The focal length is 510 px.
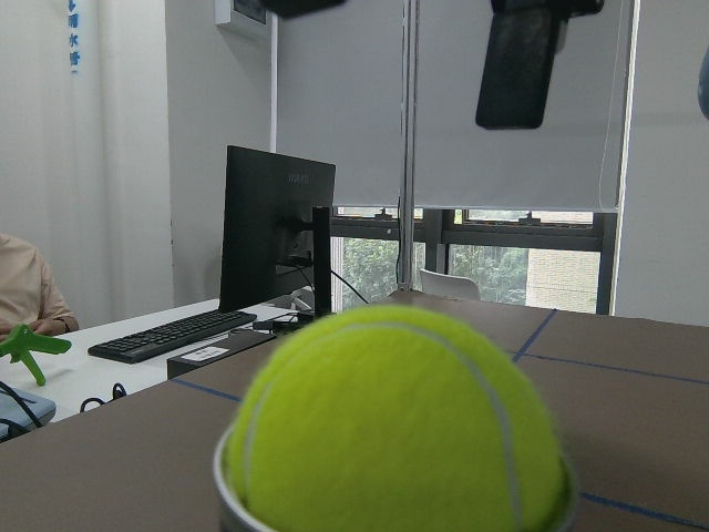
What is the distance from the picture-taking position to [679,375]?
2.563 feet

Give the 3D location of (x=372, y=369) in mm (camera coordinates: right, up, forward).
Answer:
(3, -19, 97)

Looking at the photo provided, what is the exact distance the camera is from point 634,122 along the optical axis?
82.89 inches

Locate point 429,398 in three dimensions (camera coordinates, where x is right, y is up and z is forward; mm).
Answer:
(14, -24, 94)

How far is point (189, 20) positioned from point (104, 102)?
0.535 m

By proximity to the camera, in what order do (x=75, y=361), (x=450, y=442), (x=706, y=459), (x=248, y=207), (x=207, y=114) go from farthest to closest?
1. (x=207, y=114)
2. (x=75, y=361)
3. (x=248, y=207)
4. (x=706, y=459)
5. (x=450, y=442)

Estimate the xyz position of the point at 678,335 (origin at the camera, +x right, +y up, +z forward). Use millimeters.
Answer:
(638, -132, 1011)

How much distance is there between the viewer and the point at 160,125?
2.227m

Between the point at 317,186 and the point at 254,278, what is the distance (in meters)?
0.352

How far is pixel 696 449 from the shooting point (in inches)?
21.69

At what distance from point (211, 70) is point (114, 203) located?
2.517 feet

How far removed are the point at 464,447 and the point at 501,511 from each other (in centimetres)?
1.3

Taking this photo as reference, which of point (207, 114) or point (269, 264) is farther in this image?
point (207, 114)

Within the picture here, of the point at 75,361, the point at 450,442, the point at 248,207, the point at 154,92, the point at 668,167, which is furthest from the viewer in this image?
the point at 154,92

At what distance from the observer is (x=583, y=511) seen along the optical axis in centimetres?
43.8

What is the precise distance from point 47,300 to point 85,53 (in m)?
1.211

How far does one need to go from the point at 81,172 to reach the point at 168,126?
47.3cm

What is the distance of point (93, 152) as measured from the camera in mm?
2325

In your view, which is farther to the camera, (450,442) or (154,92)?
(154,92)

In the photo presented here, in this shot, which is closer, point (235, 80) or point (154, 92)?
point (154, 92)

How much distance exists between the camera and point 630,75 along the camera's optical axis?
2133 millimetres

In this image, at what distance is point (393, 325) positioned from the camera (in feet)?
0.349

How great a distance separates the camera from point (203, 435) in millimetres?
563
